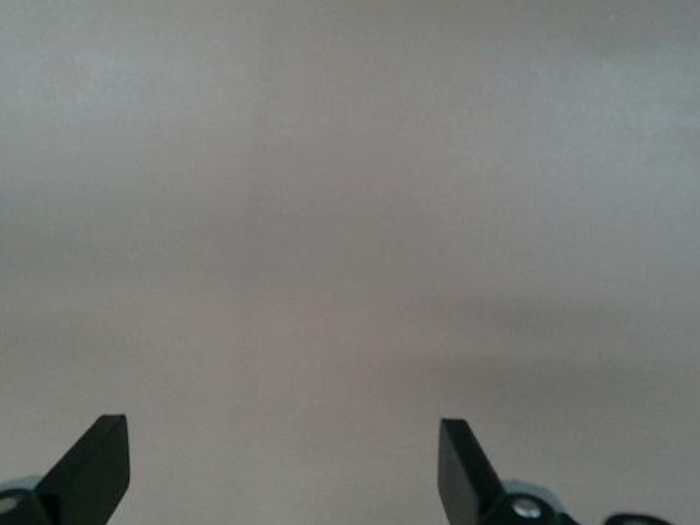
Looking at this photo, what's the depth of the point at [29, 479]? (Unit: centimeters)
approx. 59.5 centimetres

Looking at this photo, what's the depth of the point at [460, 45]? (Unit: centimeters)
approx. 53.3 centimetres

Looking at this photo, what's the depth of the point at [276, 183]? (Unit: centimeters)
approx. 54.9 centimetres

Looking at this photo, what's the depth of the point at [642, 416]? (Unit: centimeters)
approx. 61.6 centimetres

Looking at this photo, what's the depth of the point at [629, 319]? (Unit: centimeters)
approx. 59.4 centimetres

